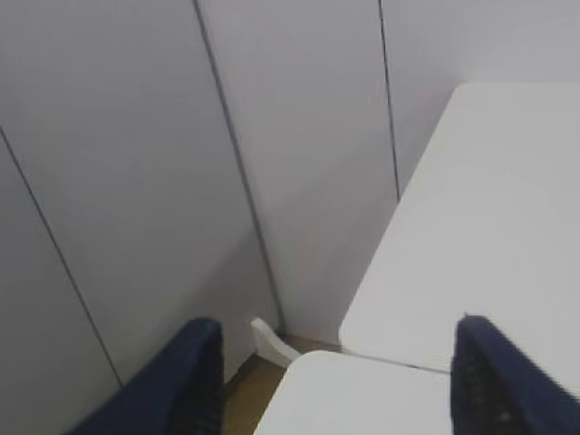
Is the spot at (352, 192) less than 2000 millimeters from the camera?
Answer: Yes.
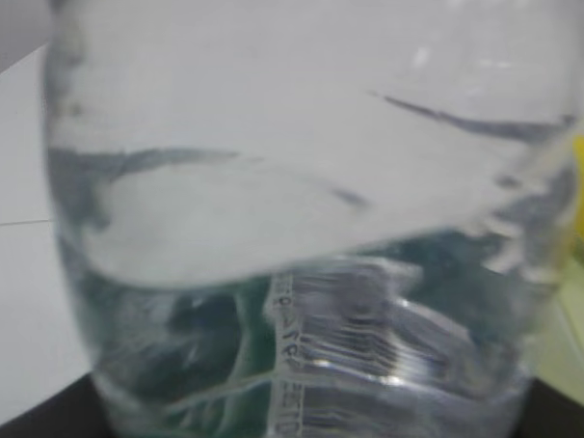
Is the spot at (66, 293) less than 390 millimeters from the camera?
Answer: Yes.
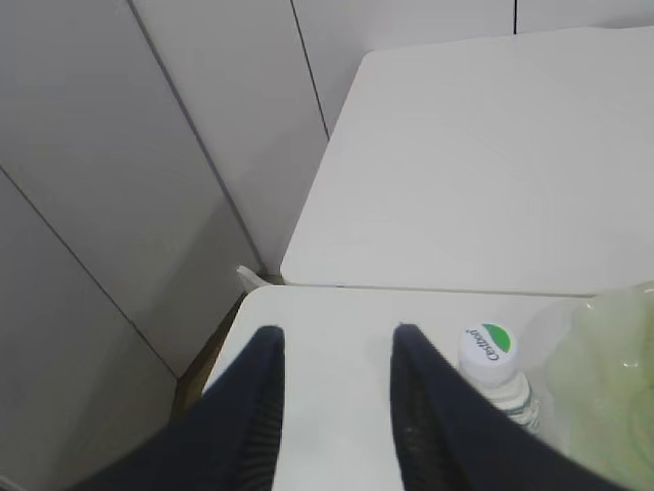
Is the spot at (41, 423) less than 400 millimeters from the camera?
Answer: No.
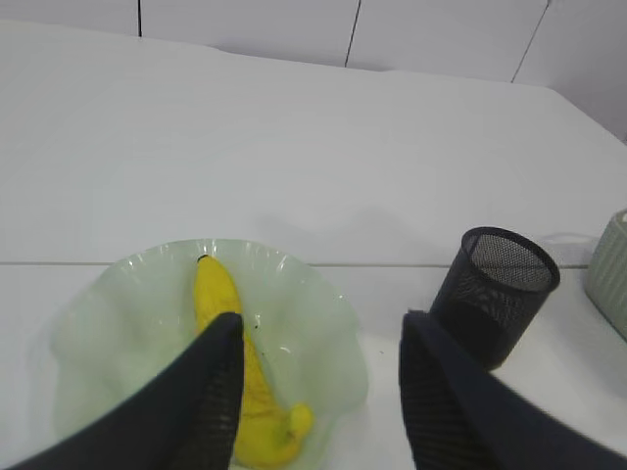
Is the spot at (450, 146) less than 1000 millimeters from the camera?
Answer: Yes.
